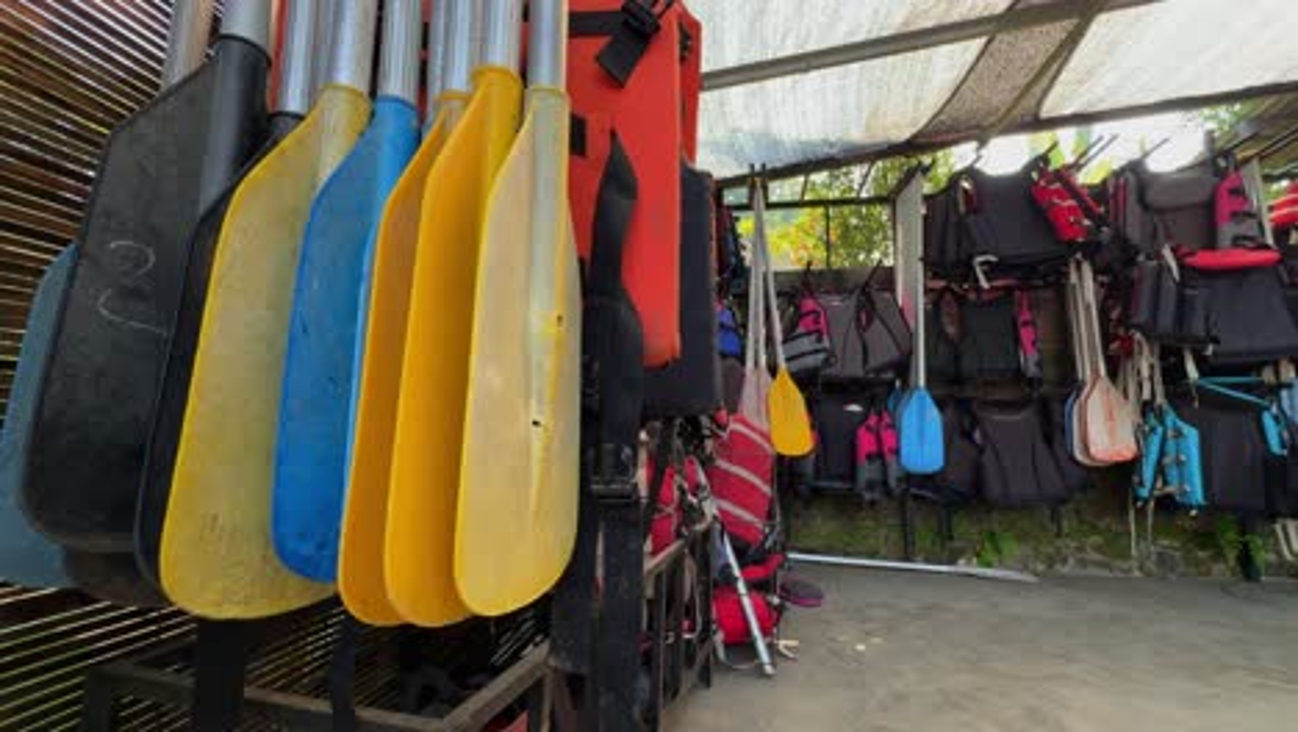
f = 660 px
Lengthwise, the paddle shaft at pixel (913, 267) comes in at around eight hundred sixty-six millimetres.
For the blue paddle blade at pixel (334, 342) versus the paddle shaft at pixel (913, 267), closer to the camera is the blue paddle blade.
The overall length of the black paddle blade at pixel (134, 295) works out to four hundred seventy-two millimetres.
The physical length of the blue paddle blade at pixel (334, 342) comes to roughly four hundred thirty-eight millimetres.
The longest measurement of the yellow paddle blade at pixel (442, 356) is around four hundred eighty-four millimetres.
